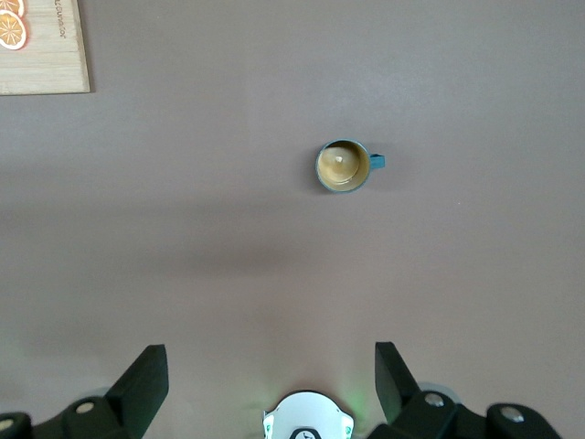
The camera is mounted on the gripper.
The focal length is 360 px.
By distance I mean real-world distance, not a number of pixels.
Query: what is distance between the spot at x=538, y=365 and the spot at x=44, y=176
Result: 101.7 cm
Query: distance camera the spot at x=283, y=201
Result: 64.2 cm
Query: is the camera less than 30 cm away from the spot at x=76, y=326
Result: no
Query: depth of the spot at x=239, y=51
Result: 58.6 cm
